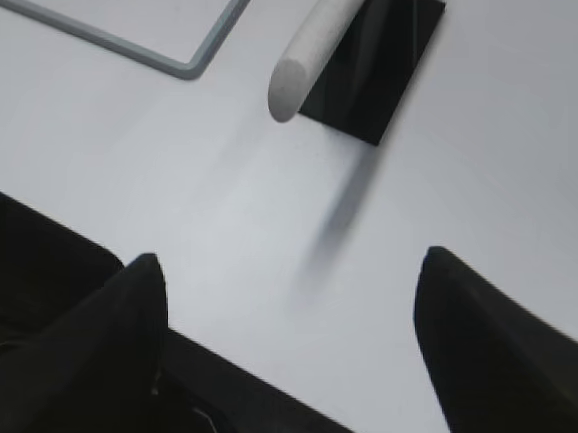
Is the point at (365, 4) at less than 100 millimeters from the camera? (yes/no)
no

Checking: how far is the point at (365, 4) from the point at (184, 26)? Measure in mm. Tell me briefly.
That's roughly 201 millimeters.

Tell me how far into the scene the point at (305, 410) sits, measured from the camera. Measure in mm. Tell me briefly.
Around 328 millimeters.

